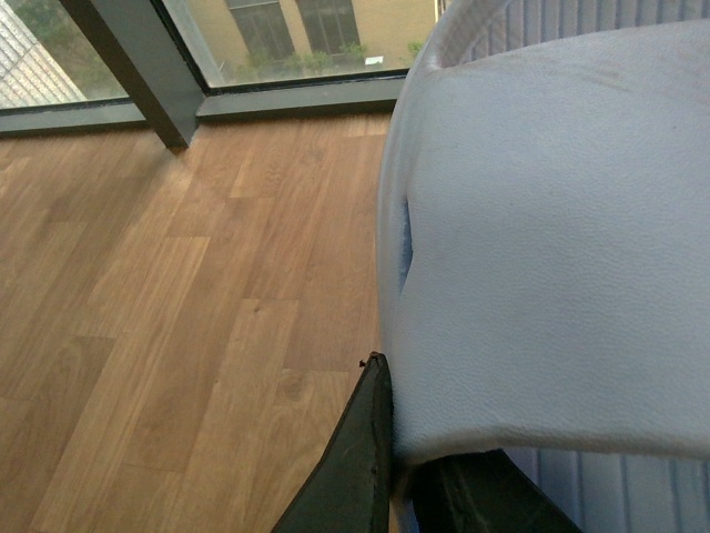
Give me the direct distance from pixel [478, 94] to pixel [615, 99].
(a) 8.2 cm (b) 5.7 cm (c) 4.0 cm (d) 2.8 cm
d
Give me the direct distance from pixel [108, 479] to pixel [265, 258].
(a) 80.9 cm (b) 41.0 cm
b
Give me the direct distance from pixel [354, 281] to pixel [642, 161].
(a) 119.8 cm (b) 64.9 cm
b
